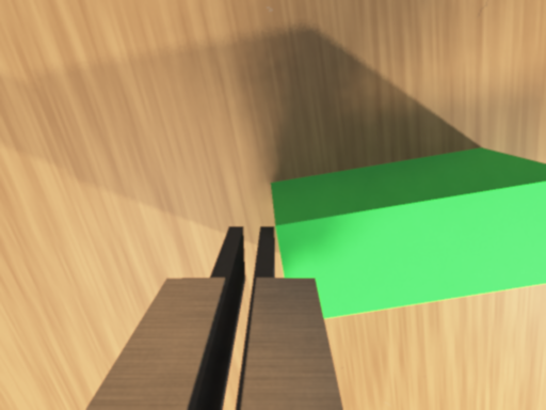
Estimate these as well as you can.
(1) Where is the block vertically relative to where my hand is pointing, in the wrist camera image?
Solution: 1.3 centimetres up.
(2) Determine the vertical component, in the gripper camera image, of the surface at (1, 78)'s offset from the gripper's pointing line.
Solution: 6.6 centimetres up.
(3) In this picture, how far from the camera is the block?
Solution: 11.7 centimetres.
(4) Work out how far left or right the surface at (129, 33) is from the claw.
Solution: 5.5 centimetres left.
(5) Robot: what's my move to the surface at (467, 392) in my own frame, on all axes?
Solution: 13.4 centimetres right, then 12.5 centimetres down, then 5.5 centimetres forward.
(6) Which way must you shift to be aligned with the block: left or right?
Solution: Right.
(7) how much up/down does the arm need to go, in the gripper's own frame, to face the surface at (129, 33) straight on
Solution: 8.4 centimetres up.
